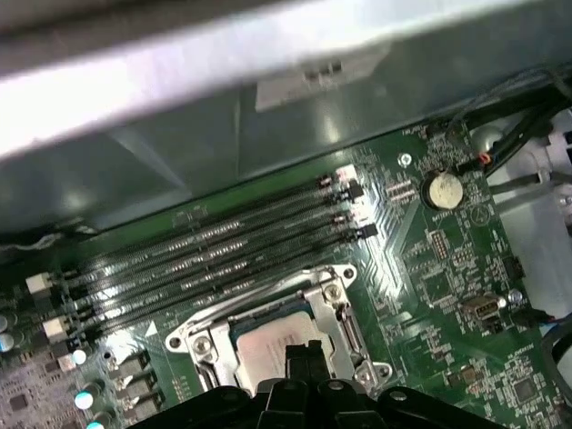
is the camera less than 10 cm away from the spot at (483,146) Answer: nope
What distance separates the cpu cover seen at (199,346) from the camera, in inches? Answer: Somewhere near 6.8 in.
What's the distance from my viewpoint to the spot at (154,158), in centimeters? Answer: Maybe 9.8 cm.
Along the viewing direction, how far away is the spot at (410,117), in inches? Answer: Maybe 7.3 in.
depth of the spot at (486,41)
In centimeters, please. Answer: 9.6 cm.
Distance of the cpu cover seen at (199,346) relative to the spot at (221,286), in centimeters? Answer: About 3.0 cm apart.
